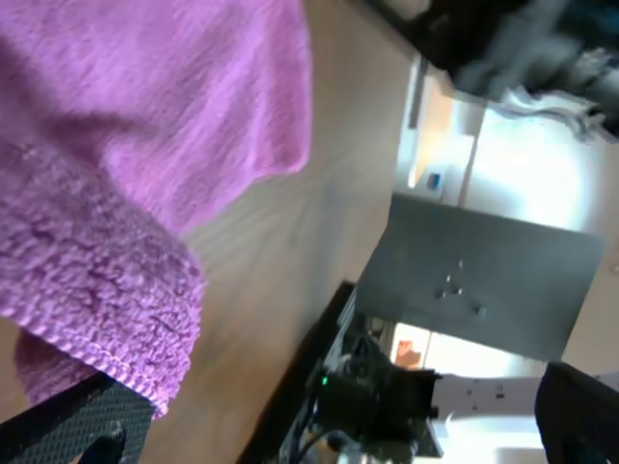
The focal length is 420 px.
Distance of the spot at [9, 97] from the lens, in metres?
I'd estimate 0.126 meters.
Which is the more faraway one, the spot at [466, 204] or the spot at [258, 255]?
the spot at [466, 204]
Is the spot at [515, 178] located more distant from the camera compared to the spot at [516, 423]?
Yes.
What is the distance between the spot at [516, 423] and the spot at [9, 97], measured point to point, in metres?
That's roughly 0.436 meters.
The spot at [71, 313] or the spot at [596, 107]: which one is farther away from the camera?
The more distant is the spot at [596, 107].
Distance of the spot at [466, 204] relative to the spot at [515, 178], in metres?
0.440 meters
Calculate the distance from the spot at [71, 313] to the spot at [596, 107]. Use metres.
~0.278 meters
